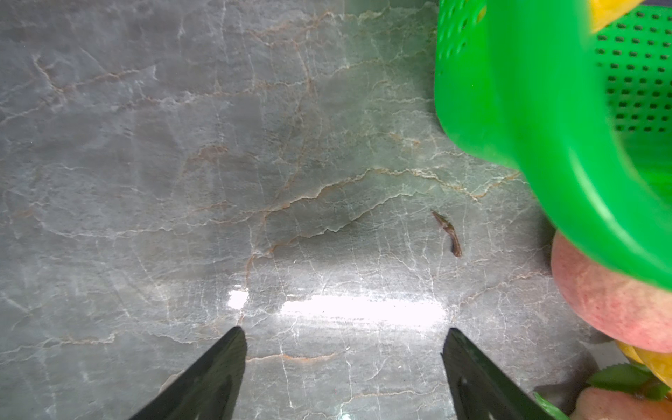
From the camera, how far is the point at (189, 194) (metres)?
Answer: 0.121
camera to the point at (166, 194) distance pls
Use metres.
Answer: 0.120
How much depth separates the point at (73, 123) from the point at (520, 183) (metres)?
Answer: 0.037
Checking: how far is the point at (89, 318) from my camera right now (metres)?
Answer: 0.124
How far does the camera sit from the point at (343, 217) (metres)?
Answer: 0.134
what depth is the point at (291, 360) at
Use metres.
Answer: 0.143
How far are the point at (89, 318) and the point at (520, 183) from each other (metres)?
Answer: 0.256
